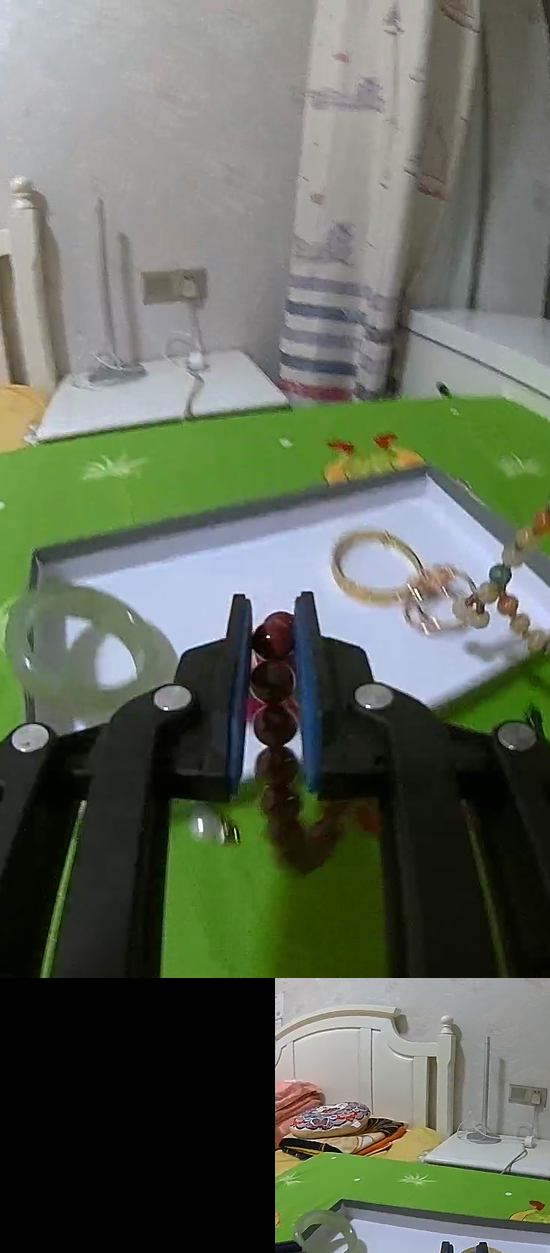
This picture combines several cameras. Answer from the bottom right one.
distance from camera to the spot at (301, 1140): 115 cm
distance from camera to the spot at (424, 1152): 115 cm
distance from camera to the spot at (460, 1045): 132 cm
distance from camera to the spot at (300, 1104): 151 cm
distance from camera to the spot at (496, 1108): 129 cm
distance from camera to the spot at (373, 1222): 36 cm
